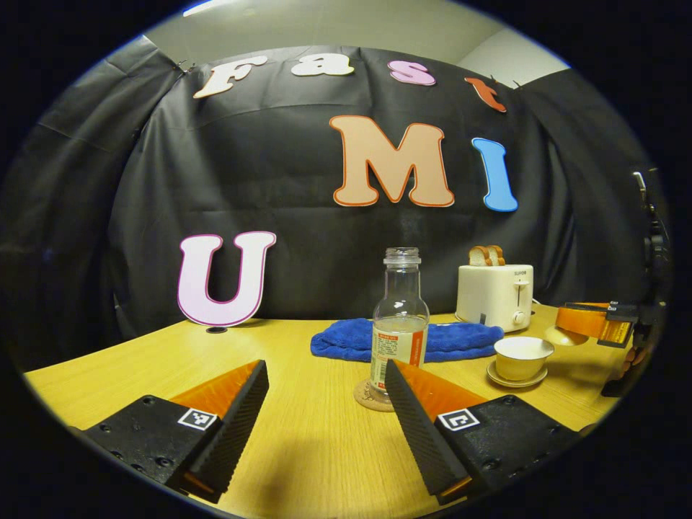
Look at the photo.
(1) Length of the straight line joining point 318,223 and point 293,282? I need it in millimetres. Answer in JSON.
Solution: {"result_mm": 194}
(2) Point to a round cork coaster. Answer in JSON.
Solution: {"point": [367, 400]}
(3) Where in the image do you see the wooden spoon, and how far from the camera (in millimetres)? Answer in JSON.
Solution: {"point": null, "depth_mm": null}
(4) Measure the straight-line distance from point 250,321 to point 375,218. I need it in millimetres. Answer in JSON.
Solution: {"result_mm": 470}
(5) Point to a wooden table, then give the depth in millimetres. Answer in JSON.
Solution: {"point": [157, 367], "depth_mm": 239}
